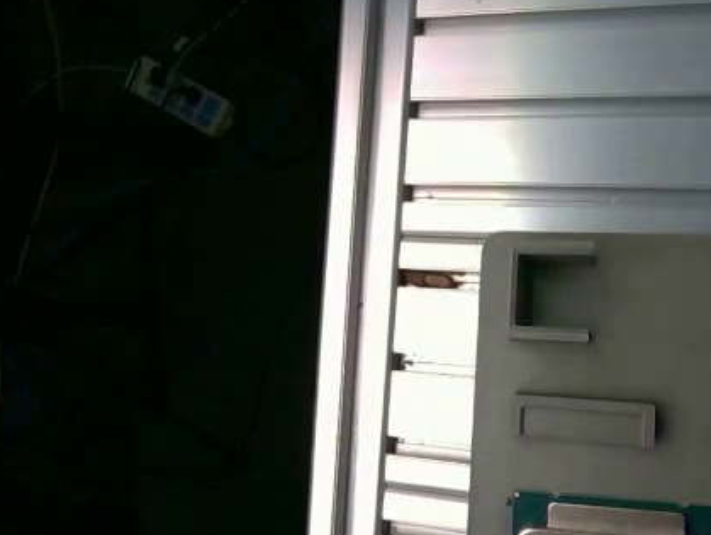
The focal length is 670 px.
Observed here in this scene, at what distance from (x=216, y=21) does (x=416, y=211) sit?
1127 millimetres

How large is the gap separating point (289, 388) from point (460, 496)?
92.1 centimetres

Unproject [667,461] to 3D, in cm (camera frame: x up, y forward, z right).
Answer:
(-8.0, 26.8, 13.0)

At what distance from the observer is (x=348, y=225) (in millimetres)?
326

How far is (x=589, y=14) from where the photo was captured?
30.4 cm

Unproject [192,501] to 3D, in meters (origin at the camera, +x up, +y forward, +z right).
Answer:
(-0.441, 1.242, -0.308)

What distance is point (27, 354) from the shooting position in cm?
139.0

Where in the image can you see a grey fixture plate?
(688, 332)

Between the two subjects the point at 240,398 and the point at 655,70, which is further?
the point at 240,398

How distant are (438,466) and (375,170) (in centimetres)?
14.3

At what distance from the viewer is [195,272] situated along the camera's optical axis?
127.7 centimetres

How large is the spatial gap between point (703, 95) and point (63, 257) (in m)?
1.316

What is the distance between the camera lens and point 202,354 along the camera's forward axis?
1.258m

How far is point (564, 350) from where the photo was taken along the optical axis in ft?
0.935

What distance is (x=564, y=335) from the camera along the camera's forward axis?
0.253 metres

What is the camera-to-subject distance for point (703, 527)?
14.5 cm

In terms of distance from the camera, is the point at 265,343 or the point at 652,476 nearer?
the point at 652,476

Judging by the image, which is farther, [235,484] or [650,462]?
[235,484]
